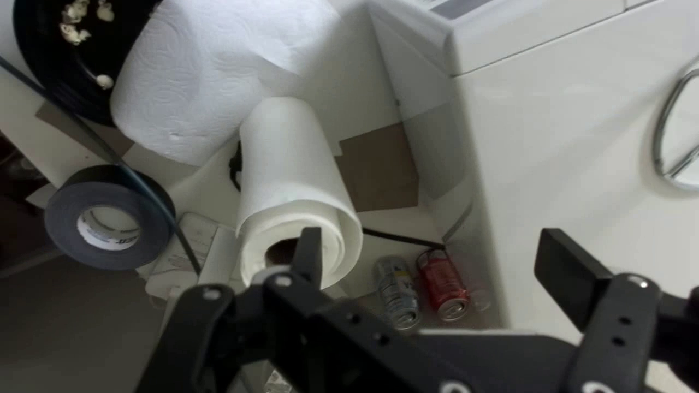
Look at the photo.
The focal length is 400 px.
The true width of the tape roll @ x=107, y=227 is 0.148 metres.
